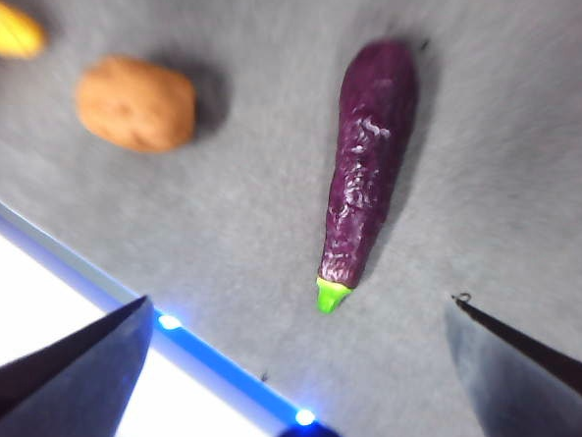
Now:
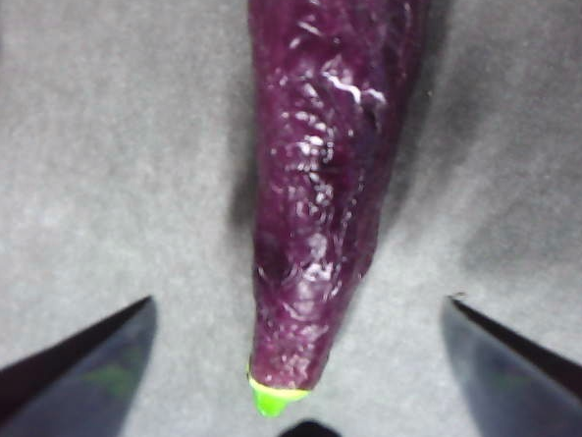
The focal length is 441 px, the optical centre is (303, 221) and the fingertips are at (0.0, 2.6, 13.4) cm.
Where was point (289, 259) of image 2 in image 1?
[343, 202]
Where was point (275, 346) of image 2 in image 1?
[333, 253]
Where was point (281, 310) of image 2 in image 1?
[338, 230]
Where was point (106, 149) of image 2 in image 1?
[266, 161]
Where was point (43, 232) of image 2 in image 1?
[225, 202]
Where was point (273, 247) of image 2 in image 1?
[337, 197]
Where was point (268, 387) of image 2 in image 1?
[327, 281]
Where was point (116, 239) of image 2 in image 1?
[261, 207]
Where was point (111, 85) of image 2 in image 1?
[275, 132]
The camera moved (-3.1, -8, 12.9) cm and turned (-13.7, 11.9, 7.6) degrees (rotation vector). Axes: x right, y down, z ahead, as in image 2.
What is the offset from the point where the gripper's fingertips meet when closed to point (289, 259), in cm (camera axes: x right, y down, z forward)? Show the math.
In image 1: (343, 202)
Lens distortion: small
Without the rotation = (343, 202) rotated by (13.7, -11.9, -7.6) degrees = (240, 94)
Disparity in y = 94 - 259 = -165 px
Pixels from centre = 94 - 221 = -127 px
Depth = (focal length · move down - pixels from centre · move ahead) / disparity = (441 · (-8) - (-127) · 12.9) / (-165) = (-3528 - (-1638.3)) / (-165) = -1889.7 / (-165) = 11.5 cm
Right of the camera = (x - centre x) · depth / focal length = (289 - 303) · 11.5 / 441 = -0.4 cm
Down from the camera = (y - centre y) · depth / focal length = (259 - 221) · 11.5 / 441 = 1.0 cm
From the fingertips = (right, down, depth) - fingertips = (-0.4, 1.0, 11.5) - (0.0, 2.6, 13.4) = (-0.4, -1.6, -1.9) cm
Would the fingertips close on that exact spot? no
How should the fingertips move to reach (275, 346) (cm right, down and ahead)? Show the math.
In image 1: (333, 253)
Lens distortion: small
Without the rotation = (333, 253) rotated by (13.7, -11.9, -7.6) degrees = (238, 148)
Disparity in y = 148 - 346 = -198 px
Pixels from centre = 148 - 221 = -73 px
Depth = (focal length · move down - pixels from centre · move ahead) / disparity = (441 · (-8) - (-73) · 12.9) / (-198) = (-3528 - (-941.7)) / (-198) = -2586.3 / (-198) = 13.1 cm
Right of the camera = (x - centre x) · depth / focal length = (275 - 303) · 13.1 / 441 = -0.8 cm
Down from the camera = (y - centre y) · depth / focal length = (346 - 221) · 13.1 / 441 = 3.7 cm
From the fingertips = (right, down, depth) - fingertips = (-0.8, 3.7, 13.1) - (0.0, 2.6, 13.4) = (-0.8, 1.1, -0.3) cm
Would the fingertips close on that exact spot? yes
